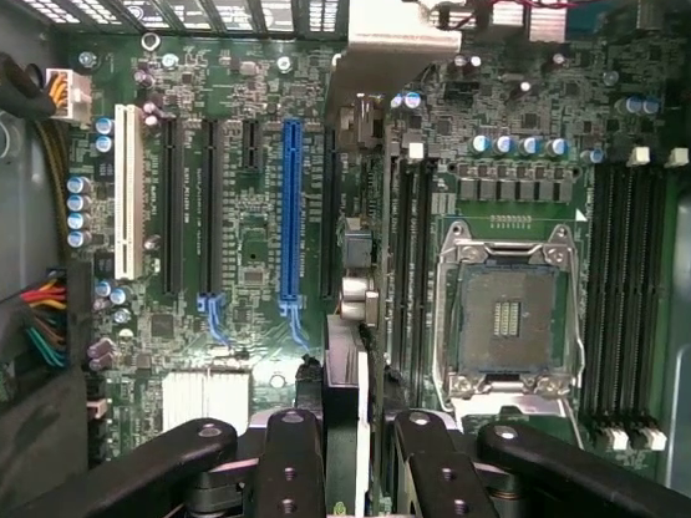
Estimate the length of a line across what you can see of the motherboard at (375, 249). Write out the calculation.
Real span ≈ 31.3 cm
Edge pixels: (75, 249), (662, 249)
Span in the image = 662 − 75 = 587 px
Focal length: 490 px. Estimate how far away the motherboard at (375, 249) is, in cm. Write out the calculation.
Distance from the camera = focal length × real span / span in the image = 490 × 31.3 / 587 = 26.1 cm
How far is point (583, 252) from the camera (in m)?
0.26
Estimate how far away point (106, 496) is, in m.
0.08
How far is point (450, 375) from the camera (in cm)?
26.3
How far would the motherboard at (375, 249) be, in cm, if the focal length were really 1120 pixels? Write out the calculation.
Distance from the camera = focal length × real span / span in the image = 1120 × 31.3 / 587 = 59.7 cm
